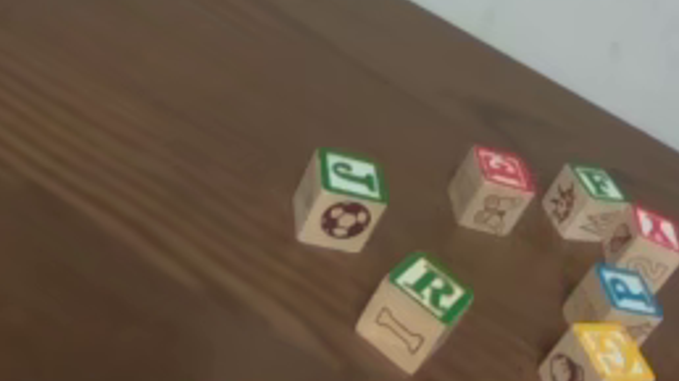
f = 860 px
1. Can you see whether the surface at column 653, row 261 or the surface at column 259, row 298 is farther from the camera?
the surface at column 653, row 261
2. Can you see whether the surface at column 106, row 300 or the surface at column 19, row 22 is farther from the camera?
the surface at column 19, row 22
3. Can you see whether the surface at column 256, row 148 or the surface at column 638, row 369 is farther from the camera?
the surface at column 256, row 148
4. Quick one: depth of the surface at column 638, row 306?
~378 mm
